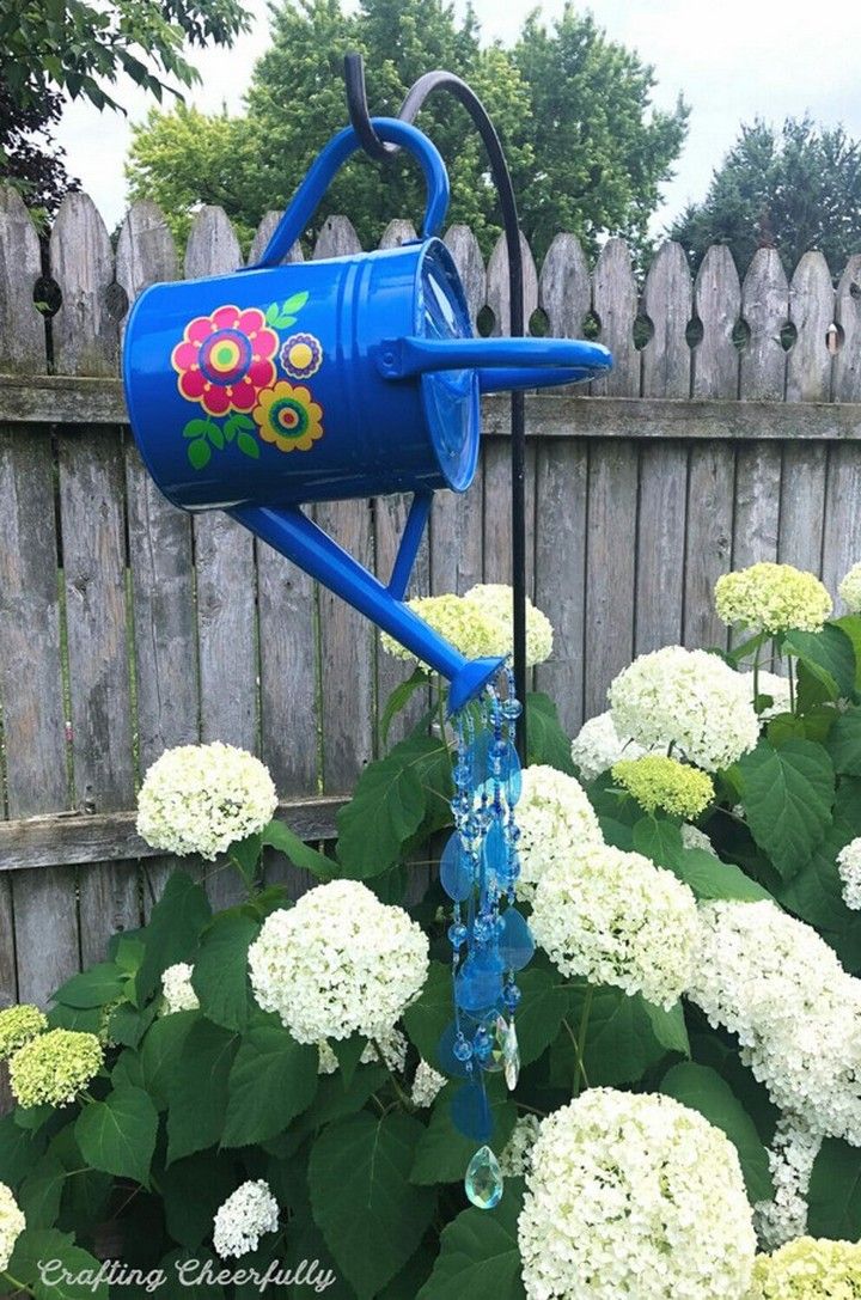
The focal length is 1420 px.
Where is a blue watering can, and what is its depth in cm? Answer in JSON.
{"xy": [331, 394], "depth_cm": 92.3}
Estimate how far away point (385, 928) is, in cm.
121.2
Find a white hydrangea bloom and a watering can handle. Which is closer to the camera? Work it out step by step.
White hydrangea bloom: pixel (339, 964), depth ≈ 117.2 cm
Watering can handle: pixel (495, 360), depth ≈ 85.2 cm
Depths: 85.2 < 117.2
Answer: watering can handle
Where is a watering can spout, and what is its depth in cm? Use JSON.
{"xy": [371, 593], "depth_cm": 95.5}
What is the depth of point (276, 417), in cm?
93.6
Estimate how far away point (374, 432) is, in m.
0.929
